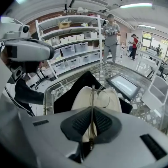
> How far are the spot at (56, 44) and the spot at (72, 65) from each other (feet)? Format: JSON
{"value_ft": 2.8}
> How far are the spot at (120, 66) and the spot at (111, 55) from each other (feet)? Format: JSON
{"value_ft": 8.2}
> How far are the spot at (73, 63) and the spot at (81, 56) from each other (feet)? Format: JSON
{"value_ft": 1.4}
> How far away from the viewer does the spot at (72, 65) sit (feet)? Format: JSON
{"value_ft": 5.6}
